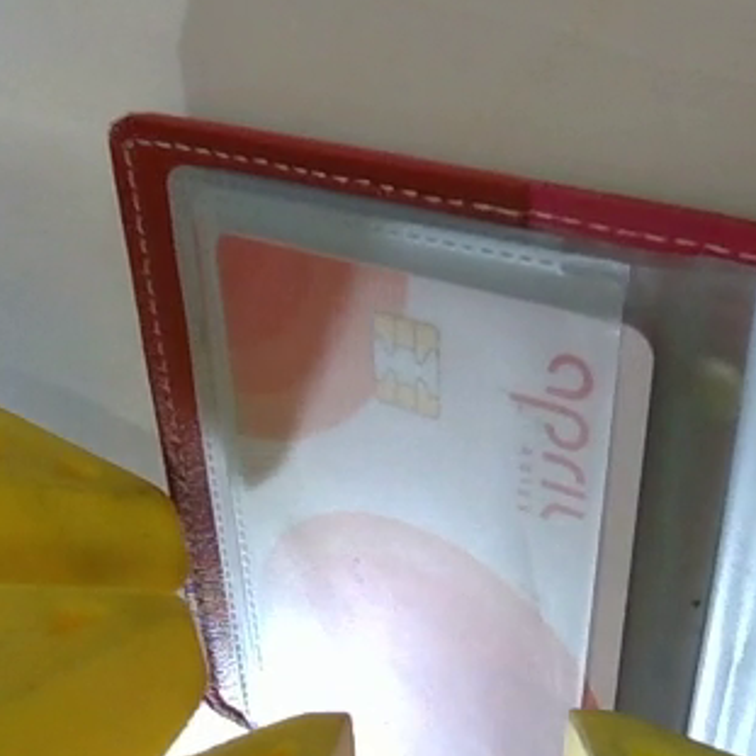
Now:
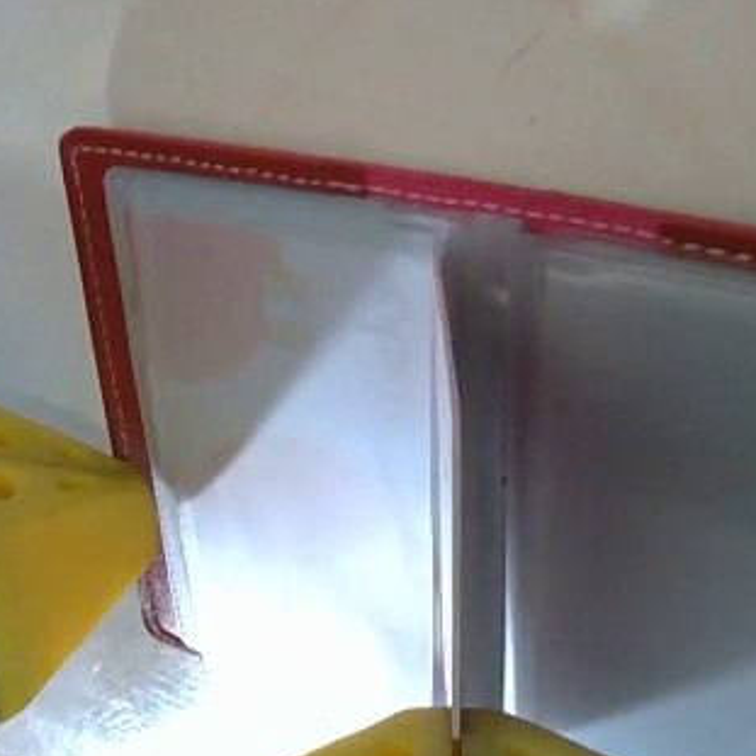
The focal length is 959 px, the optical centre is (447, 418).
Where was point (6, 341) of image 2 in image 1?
[63, 355]
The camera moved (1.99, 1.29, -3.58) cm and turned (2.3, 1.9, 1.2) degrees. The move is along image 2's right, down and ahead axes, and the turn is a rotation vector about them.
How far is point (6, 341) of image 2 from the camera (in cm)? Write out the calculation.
Same point in image 1: (63, 355)
Lens distortion: small
With the camera's turn undone = (63, 355) rotated by (-2.3, -1.9, -1.2) degrees = (25, 401)
Parallax in y = 401 - 341 = 60 px
Pixels from centre = 401 - 418 = -17 px
Depth = (focal length * move down - pixels from centre * move ahead) / parallax = (959 * 1.29 - (-17) * (-3.58)) / 60 = (1237.11 - 60.86) / 60 = 1176.25 / 60 = 19.6 cm
